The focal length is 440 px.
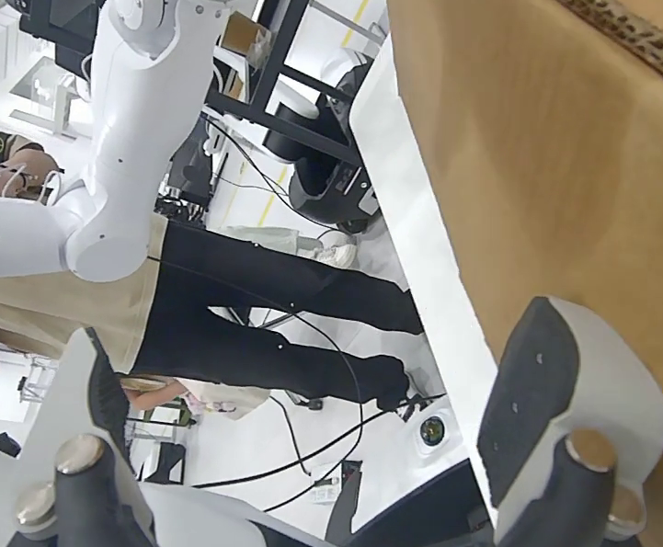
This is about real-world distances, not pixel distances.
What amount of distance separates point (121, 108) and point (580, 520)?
46.9 cm

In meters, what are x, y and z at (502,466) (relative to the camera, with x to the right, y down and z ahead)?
(0.036, 0.042, 0.093)

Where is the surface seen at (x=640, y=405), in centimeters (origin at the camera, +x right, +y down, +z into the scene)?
(5.4, 2.4, 7.5)

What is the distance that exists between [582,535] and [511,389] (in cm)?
3.6

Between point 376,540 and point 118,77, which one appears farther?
point 376,540

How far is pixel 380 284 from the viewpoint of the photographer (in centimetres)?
118.7

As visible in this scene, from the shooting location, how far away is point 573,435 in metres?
0.072

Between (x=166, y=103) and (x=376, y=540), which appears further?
(x=376, y=540)

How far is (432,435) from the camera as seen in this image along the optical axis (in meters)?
0.653

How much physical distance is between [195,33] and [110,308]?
66.6 cm

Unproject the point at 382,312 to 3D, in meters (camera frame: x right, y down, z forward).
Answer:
(0.130, 0.115, 1.175)

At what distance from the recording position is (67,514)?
0.069 metres

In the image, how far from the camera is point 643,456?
75mm

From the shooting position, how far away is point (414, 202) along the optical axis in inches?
16.60

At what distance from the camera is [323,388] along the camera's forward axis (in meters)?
1.159

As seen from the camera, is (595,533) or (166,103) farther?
(166,103)

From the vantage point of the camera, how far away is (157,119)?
1.420 feet

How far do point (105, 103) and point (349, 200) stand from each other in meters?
1.174

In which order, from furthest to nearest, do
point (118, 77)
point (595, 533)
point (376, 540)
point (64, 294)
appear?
point (64, 294) > point (376, 540) > point (118, 77) > point (595, 533)

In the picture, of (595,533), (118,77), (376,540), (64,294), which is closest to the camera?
(595,533)

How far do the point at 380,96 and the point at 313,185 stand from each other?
989mm

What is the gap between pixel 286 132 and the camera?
0.773 m

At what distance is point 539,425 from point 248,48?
890 mm
